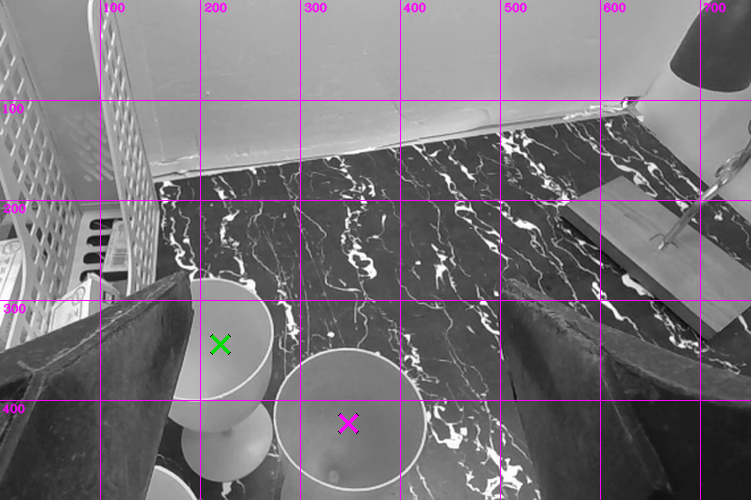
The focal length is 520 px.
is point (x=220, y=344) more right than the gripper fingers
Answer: Nope.
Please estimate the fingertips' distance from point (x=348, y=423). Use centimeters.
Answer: 23.8 centimeters away.
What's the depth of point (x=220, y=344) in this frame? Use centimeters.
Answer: Roughly 37.4 centimeters.
